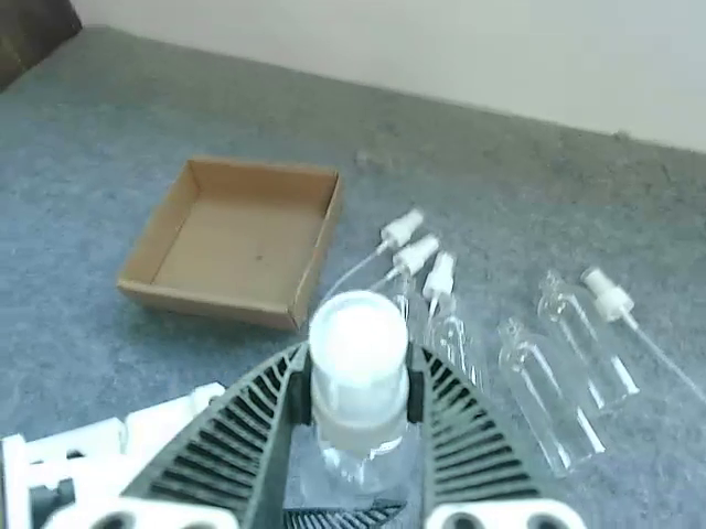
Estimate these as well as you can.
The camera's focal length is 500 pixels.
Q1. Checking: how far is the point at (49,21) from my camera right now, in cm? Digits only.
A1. 67.8

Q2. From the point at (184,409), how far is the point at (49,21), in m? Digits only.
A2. 0.703

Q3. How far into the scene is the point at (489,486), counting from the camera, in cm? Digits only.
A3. 8.4

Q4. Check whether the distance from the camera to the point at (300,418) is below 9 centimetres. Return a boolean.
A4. false

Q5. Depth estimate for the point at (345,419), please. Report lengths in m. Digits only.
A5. 0.119

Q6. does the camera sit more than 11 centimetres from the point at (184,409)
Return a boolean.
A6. true

